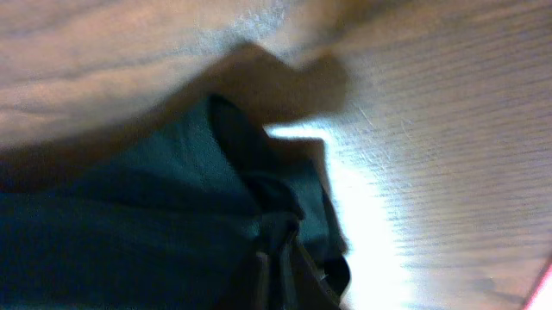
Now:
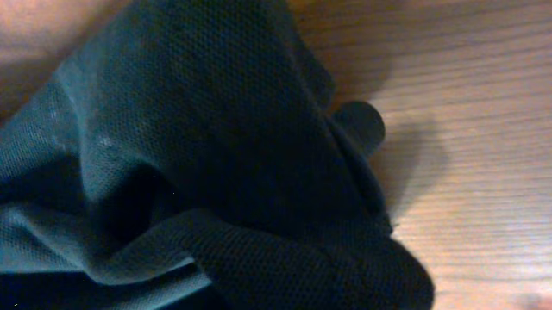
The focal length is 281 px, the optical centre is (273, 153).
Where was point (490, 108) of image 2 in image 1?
[377, 122]
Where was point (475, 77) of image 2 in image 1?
[357, 102]
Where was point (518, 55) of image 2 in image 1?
[381, 84]
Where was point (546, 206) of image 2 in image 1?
[457, 196]
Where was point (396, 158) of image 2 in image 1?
[322, 166]
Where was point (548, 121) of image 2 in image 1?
[426, 129]
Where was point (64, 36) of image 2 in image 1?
[80, 102]
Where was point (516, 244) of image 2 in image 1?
[449, 232]
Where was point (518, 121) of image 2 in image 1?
[403, 130]
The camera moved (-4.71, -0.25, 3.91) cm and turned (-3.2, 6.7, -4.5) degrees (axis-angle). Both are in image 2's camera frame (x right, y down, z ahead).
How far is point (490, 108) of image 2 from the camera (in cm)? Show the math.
Same point in image 1: (377, 122)
Lens distortion: small
With the camera's turn undone = (377, 122) rotated by (3.2, -6.7, 4.5) degrees = (344, 114)
Shift in x = 344 - 490 = -146 px
Pixels from centre = 344 - 273 = 71 px
Depth = (focal length · move right - pixels from centre · move ahead) / shift = (281 · (-4.71) - 71 · 3.91) / (-146) = (-1323.51 - 277.61) / (-146) = -1601.12 / (-146) = 11.0 cm
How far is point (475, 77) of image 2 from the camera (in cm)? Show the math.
Same point in image 1: (357, 102)
Lens distortion: small
With the camera's turn undone = (357, 102) rotated by (3.2, -6.7, 4.5) degrees = (327, 93)
Shift in x = 327 - 475 = -148 px
Pixels from centre = 327 - 273 = 54 px
Depth = (focal length · move right - pixels from centre · move ahead) / shift = (281 · (-4.71) - 54 · 3.91) / (-148) = (-1323.51 - 211.14) / (-148) = -1534.65 / (-148) = 10.4 cm
